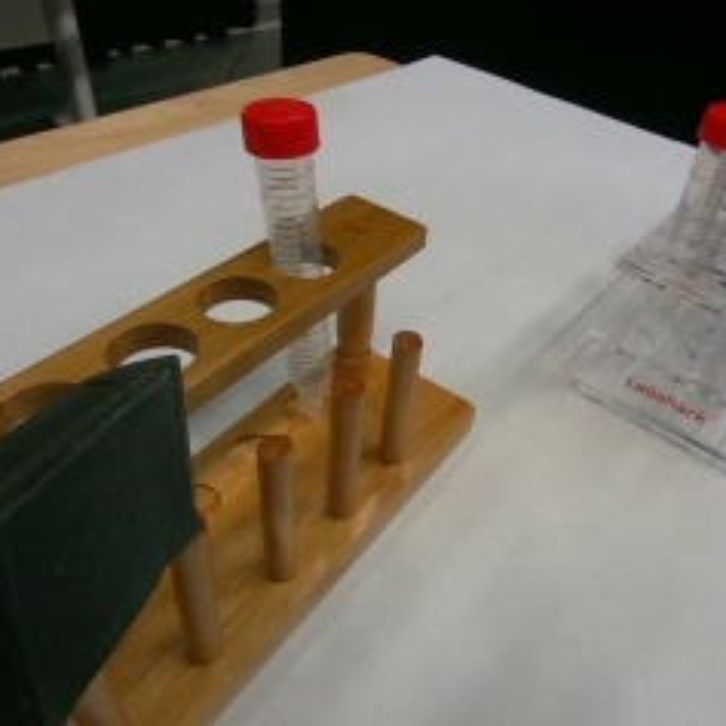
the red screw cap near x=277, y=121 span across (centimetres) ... 2
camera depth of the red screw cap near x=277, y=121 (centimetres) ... 18
